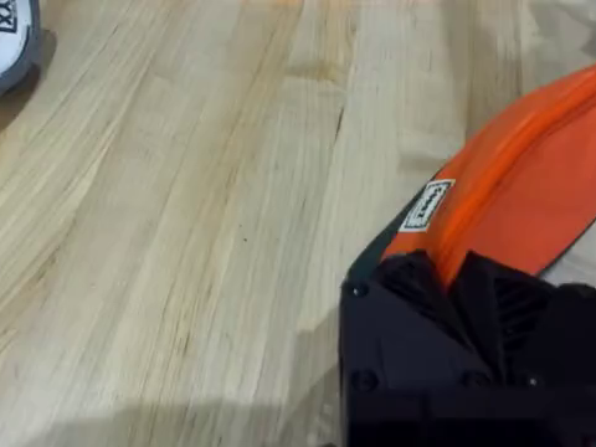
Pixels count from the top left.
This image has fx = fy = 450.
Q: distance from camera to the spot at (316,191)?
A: 288 mm.
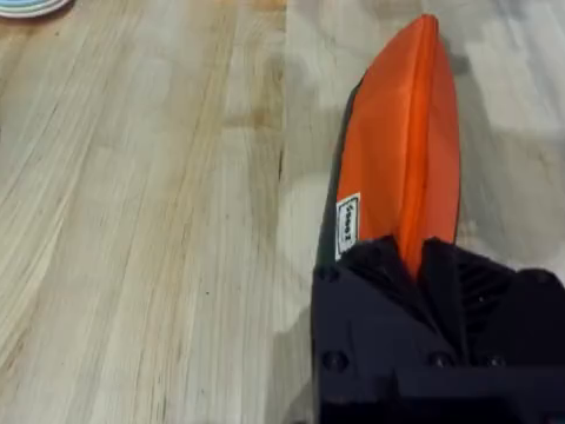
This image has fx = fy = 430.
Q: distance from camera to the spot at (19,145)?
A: 313 mm.
